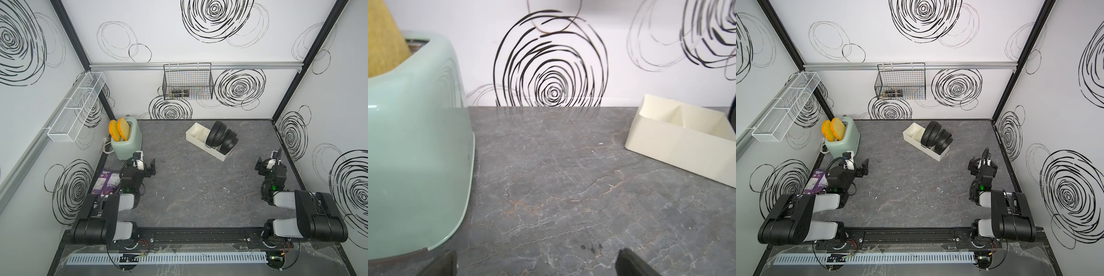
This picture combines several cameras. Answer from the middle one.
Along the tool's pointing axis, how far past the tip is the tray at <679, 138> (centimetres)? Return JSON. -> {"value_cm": 21.0}
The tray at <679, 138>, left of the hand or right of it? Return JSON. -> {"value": "right"}
